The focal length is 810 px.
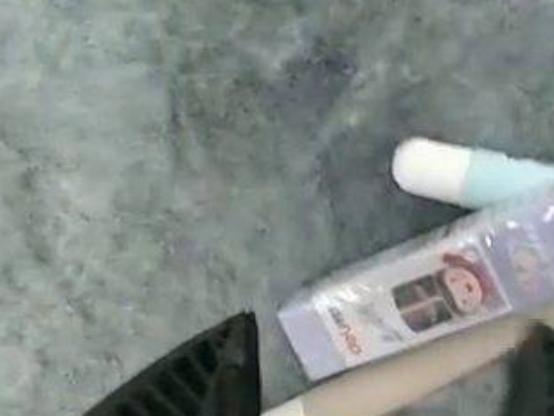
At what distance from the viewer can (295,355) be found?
17.6 centimetres

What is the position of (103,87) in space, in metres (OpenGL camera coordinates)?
(-0.040, 0.028, -0.190)

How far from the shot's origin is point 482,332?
155mm

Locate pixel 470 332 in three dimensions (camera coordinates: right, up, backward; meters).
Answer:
(0.038, -0.024, -0.156)

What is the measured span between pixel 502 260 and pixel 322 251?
44 mm

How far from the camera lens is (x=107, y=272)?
0.189m

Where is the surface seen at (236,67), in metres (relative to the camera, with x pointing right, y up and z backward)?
(-0.009, 0.031, -0.180)

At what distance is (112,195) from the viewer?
0.620 ft

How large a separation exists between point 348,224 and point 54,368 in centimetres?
7.8

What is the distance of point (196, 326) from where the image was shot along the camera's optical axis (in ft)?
0.600

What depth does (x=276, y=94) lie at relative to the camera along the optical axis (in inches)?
6.99

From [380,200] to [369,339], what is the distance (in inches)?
1.22

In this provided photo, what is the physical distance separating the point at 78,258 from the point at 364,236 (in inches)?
2.66

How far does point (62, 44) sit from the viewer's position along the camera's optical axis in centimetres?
19.3

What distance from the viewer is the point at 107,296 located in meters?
0.189

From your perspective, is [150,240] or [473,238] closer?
[473,238]

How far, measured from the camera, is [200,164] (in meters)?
0.183

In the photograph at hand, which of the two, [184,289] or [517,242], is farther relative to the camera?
[184,289]

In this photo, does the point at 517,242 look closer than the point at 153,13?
Yes

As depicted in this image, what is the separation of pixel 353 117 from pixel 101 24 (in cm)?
6.4

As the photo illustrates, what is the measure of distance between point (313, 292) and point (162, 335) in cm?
4.2
